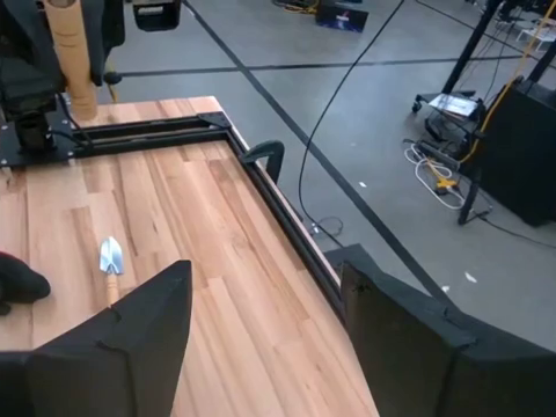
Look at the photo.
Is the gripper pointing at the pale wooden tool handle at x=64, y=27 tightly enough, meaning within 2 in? Nope
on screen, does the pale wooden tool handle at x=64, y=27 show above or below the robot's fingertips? Above
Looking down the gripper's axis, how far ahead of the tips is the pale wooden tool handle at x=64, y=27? 11.3 cm
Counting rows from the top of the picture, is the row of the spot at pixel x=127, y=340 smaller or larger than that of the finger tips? Larger
